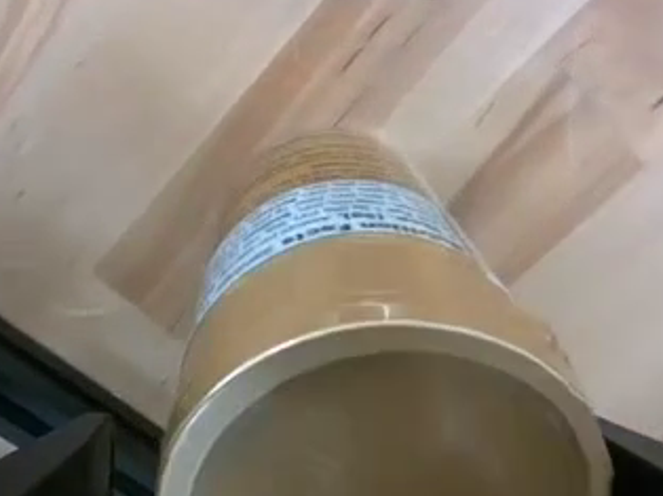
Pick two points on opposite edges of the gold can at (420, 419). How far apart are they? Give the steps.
Real size ≈ 5.5 cm
Edges: (182, 366), (608, 461)
Size in pixels = √((608 − 182)² + (461 − 366)²) = 436 px
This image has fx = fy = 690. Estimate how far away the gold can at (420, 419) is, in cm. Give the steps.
Distance = focal length × real size / size in pixels = 690 × 5.5 / 436 = 8.7 cm
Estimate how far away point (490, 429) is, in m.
0.083
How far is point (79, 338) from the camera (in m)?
0.200
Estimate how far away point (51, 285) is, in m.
0.192
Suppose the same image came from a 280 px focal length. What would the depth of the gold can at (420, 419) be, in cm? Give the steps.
Distance = focal length × real size / size in pixels = 280 × 5.5 / 436 = 3.5 cm
